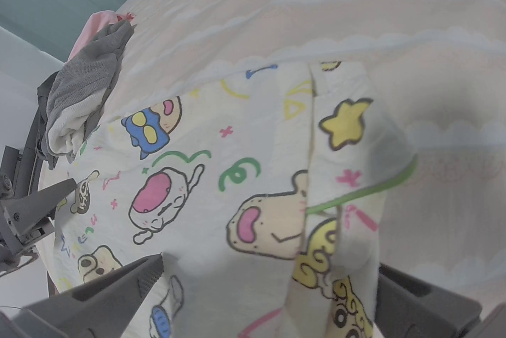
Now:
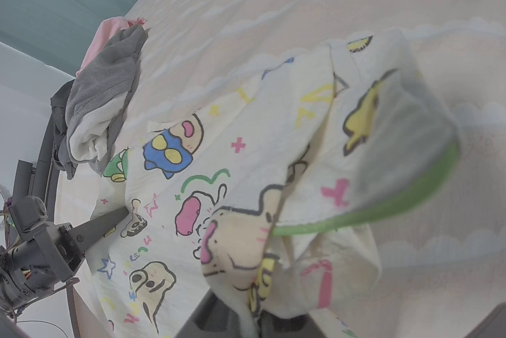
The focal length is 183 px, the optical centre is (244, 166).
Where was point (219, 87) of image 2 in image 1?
[179, 91]
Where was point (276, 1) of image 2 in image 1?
[246, 6]
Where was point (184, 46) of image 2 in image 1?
[160, 47]
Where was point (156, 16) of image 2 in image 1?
[145, 11]
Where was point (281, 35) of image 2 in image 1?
[242, 42]
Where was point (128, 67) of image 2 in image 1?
[109, 63]
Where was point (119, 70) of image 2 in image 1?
[100, 66]
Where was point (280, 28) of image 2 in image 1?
[243, 35]
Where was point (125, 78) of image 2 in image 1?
[105, 75]
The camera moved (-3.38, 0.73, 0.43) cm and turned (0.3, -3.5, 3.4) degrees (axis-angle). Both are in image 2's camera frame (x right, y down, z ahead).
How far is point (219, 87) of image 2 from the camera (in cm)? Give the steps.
In image 1: (179, 91)
Lens distortion: too large to triangulate
Depth by eye ≈ 17.0 cm
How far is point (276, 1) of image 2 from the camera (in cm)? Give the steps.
In image 1: (246, 6)
Lens distortion: too large to triangulate
Depth by eye ≈ 16.3 cm
